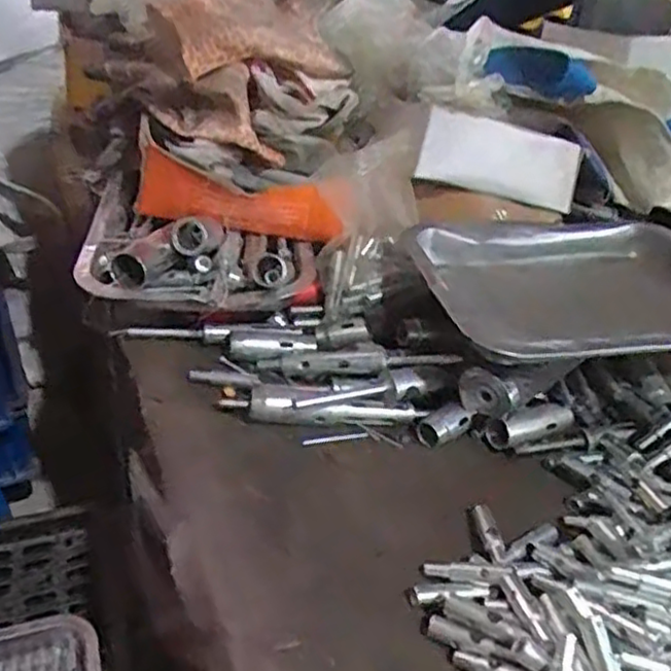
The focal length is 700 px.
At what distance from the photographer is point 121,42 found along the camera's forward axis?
59.2cm

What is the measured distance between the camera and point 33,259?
1.09 metres

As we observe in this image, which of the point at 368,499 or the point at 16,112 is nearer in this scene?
the point at 368,499

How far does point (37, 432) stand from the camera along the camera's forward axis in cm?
140.0

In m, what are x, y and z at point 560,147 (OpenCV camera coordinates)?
(0.201, -0.168, 0.631)

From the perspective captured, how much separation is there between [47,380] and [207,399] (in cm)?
92.9

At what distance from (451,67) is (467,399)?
12.47 inches

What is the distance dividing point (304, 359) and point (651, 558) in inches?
10.73

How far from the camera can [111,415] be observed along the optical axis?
1.45 meters

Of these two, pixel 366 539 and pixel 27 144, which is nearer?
pixel 366 539

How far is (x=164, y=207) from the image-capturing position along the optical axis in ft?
1.87

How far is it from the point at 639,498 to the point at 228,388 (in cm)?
29.6

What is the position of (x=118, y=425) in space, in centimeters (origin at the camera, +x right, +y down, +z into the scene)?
(-45.1, 18.8, 146.8)

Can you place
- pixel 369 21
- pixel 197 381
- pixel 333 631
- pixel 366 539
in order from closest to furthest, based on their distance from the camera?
pixel 333 631, pixel 366 539, pixel 197 381, pixel 369 21

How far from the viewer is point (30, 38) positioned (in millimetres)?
910

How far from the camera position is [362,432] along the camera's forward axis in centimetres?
51.3

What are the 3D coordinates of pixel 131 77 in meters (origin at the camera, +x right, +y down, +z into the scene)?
(-0.168, -0.211, 0.580)

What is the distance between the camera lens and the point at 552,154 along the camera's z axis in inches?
24.92

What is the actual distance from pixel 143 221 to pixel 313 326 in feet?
0.55

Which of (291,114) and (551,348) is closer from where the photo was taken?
(551,348)

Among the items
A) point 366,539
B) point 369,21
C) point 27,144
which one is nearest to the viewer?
point 366,539

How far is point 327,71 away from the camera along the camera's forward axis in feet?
1.99

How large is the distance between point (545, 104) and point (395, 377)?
0.31 meters
